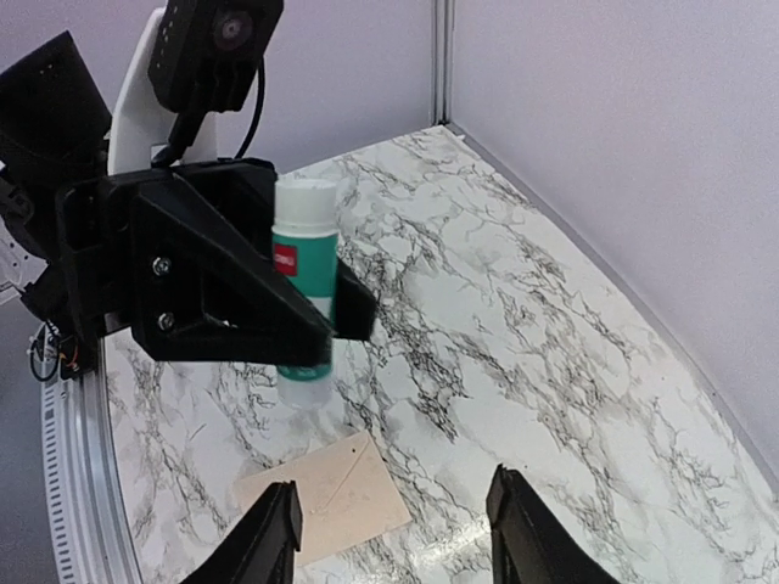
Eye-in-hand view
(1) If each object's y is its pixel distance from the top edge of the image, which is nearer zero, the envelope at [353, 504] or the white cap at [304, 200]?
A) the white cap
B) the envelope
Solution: A
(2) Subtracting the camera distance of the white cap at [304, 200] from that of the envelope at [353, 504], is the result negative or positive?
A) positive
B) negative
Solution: A
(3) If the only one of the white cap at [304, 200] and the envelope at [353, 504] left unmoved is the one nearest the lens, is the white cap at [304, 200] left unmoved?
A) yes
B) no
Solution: A
